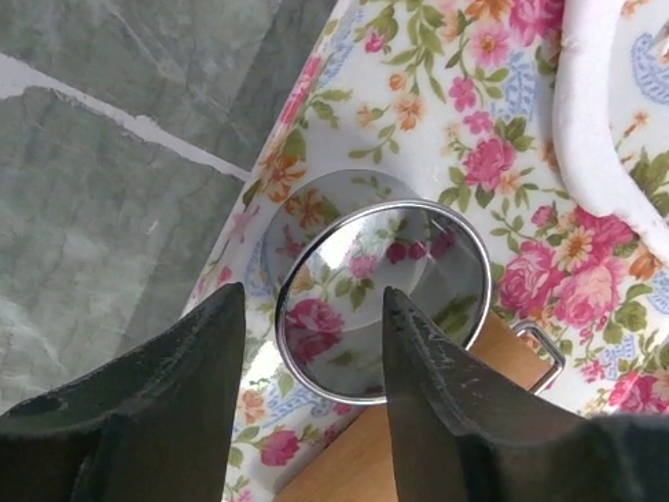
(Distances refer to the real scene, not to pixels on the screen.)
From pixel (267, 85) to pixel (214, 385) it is 8.7 cm.
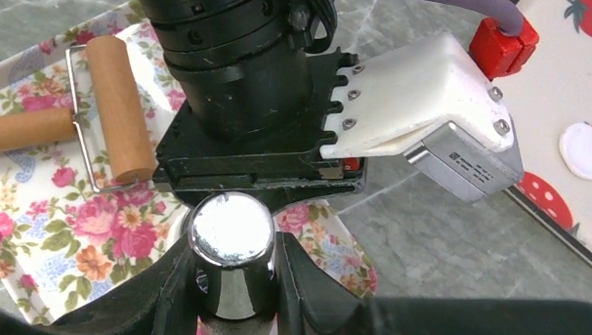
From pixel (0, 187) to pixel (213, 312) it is 24.7 cm.
